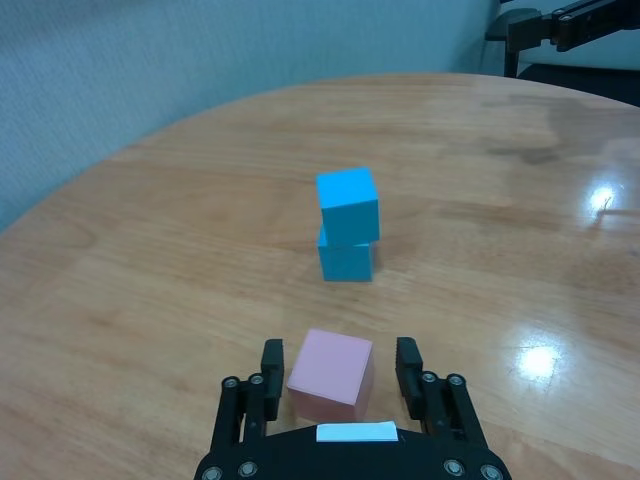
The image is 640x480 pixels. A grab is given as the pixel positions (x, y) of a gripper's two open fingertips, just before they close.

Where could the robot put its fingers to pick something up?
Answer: [[300, 236], [397, 223]]

